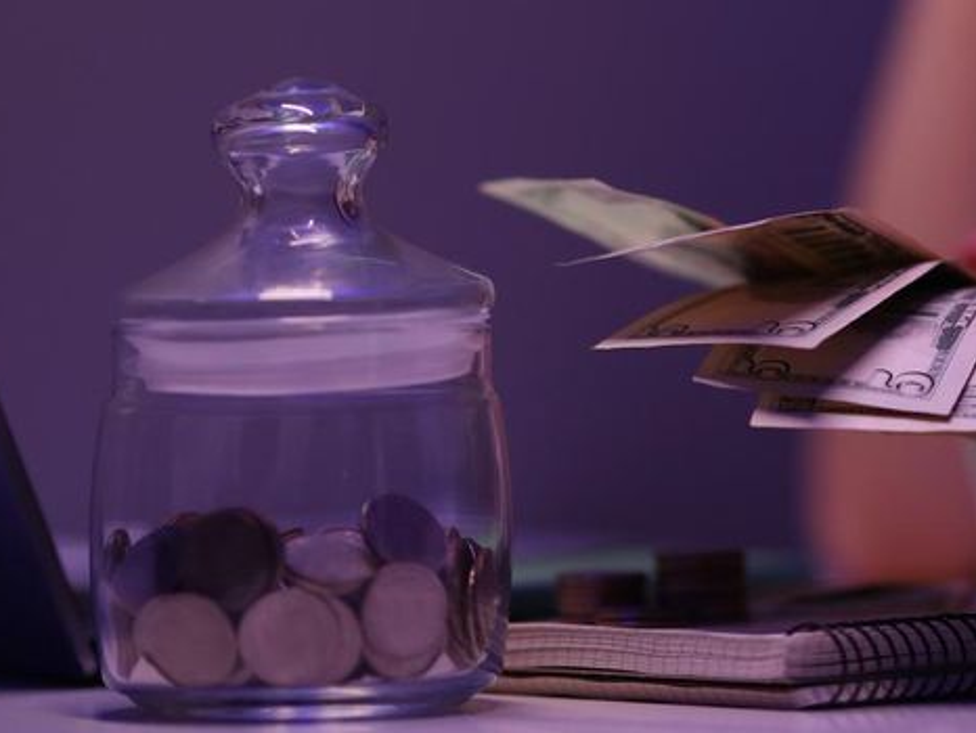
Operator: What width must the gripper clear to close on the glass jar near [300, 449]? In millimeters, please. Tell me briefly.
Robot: The physical width of the glass jar near [300, 449] comes out to 97 millimeters.
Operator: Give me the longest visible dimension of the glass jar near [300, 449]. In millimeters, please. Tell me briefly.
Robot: From one end to the other, the glass jar near [300, 449] is roughly 154 millimeters.
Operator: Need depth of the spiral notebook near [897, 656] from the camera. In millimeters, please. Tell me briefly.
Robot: The estimated depth of the spiral notebook near [897, 656] from the camera is 905 millimeters.
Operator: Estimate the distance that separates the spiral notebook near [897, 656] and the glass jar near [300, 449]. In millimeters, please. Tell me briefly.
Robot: From the spiral notebook near [897, 656] to the glass jar near [300, 449] it is 154 millimeters.
